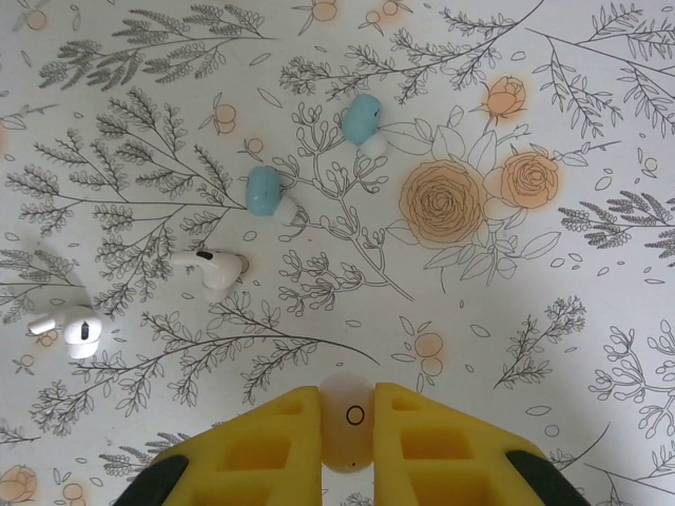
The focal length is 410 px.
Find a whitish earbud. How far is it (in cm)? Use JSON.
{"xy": [345, 444], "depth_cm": 8.5}
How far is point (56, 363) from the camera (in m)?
0.189
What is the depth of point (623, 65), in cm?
18.8
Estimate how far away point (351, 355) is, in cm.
18.8
